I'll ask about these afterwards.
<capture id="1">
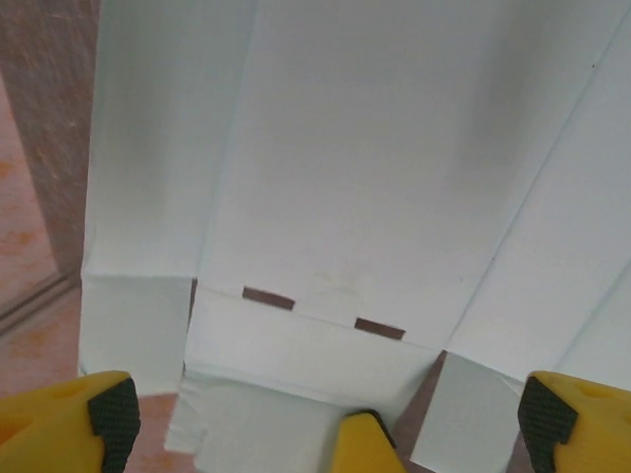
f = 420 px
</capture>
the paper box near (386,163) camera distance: 5.8 in
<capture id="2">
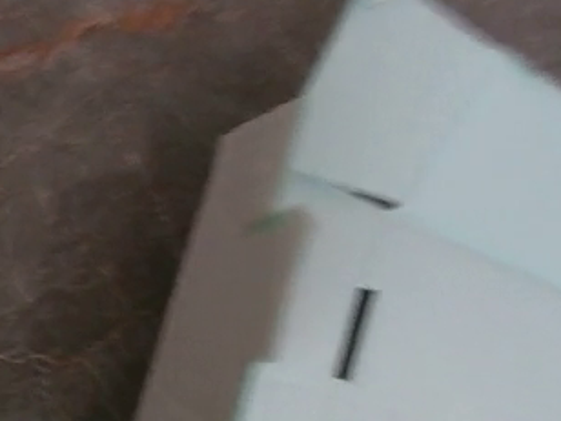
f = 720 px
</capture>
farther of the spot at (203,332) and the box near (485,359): The box near (485,359)
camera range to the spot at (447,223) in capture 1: 6.1 in
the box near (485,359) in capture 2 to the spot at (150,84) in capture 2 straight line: 4.0 in
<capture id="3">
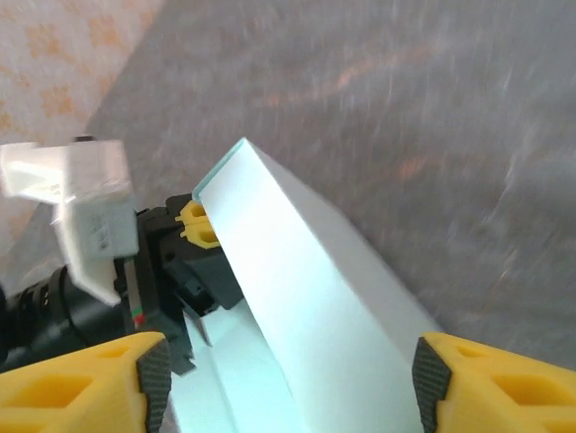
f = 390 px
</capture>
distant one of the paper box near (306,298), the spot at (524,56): The spot at (524,56)
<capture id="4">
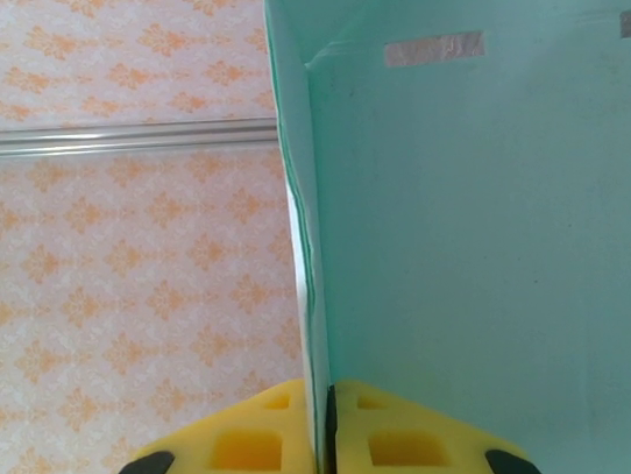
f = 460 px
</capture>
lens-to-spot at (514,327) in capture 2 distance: 7.1 in
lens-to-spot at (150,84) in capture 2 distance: 5.5 in
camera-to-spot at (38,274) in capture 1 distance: 26.4 in
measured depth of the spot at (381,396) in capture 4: 3.2 in
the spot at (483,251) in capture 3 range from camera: 8.4 in
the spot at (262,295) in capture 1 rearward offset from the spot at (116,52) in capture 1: 1.4 in
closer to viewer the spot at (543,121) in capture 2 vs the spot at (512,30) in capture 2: The spot at (543,121) in capture 2
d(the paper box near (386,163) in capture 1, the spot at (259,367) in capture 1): 4.0 in
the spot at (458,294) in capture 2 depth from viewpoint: 6.7 in
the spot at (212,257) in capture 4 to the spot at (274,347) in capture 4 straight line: 6.6 in
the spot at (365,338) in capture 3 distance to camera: 4.8 in
